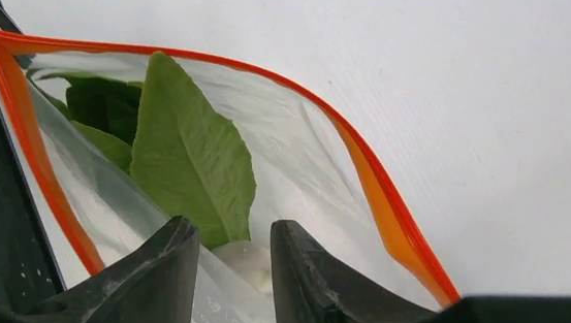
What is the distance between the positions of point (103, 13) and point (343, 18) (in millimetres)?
242

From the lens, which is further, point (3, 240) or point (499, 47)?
point (499, 47)

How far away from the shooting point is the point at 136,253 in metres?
0.103

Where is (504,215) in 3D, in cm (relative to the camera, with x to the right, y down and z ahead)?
(18.6, 4.6, 40.0)

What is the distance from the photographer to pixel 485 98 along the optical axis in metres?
0.425

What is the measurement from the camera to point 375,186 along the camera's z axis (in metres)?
0.403

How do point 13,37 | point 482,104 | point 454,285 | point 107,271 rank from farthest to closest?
1. point 482,104
2. point 454,285
3. point 13,37
4. point 107,271

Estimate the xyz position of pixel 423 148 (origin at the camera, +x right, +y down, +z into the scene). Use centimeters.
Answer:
(12.2, -1.2, 41.3)

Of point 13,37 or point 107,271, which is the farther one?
point 13,37

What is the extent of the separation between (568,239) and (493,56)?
174 millimetres

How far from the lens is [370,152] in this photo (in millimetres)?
411

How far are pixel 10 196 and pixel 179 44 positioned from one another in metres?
0.218

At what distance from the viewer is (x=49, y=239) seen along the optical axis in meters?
0.389

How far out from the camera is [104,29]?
43.8 cm

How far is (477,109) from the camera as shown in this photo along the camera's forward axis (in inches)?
16.62

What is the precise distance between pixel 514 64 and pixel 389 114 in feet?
0.411

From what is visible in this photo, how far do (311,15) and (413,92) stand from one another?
123 millimetres

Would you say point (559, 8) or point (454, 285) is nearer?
point (454, 285)

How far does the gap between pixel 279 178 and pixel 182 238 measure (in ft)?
0.941

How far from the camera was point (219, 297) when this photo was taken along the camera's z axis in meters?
0.376

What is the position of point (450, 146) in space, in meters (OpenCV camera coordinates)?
(0.146, -0.014, 0.414)

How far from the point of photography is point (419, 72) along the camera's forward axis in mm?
430

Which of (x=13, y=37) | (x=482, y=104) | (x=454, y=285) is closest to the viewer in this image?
(x=13, y=37)
